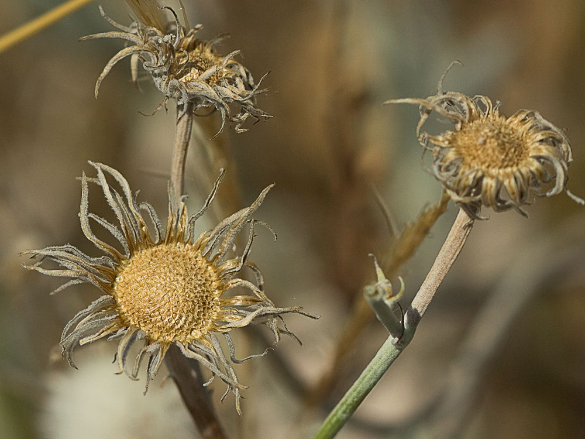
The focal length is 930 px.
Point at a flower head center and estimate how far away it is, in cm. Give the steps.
Pixel: (168, 292)
Opposite edges: (117, 277), (219, 308)
Size in pixels = √((219 - 117)² + (308 - 277)²) = 107 px
Actual size ≈ 1.3 cm
Depth = focal length × actual size / size in pixels = 930 × 1.3 / 107 = 11.3 cm
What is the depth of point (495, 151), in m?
0.103
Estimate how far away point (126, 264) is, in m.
0.115
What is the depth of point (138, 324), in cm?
11.1
